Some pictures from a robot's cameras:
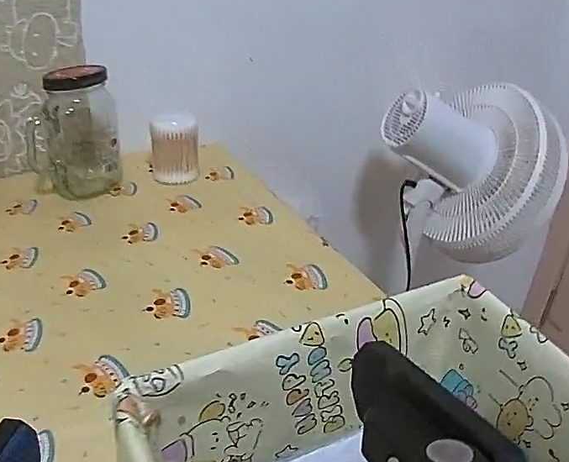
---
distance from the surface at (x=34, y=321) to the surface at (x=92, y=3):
408mm
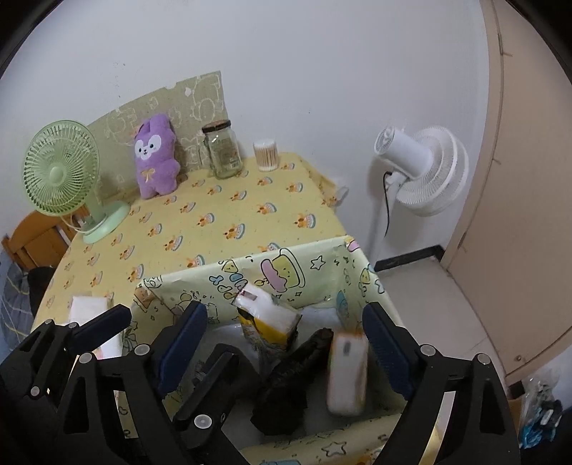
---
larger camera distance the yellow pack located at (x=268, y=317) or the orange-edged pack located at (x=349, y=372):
The yellow pack
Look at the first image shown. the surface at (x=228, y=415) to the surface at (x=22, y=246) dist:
339mm
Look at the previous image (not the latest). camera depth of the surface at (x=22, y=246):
455mm
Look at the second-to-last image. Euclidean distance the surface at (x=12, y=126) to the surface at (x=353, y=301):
468mm
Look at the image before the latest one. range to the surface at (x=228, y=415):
215mm
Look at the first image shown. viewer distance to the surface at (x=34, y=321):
361mm
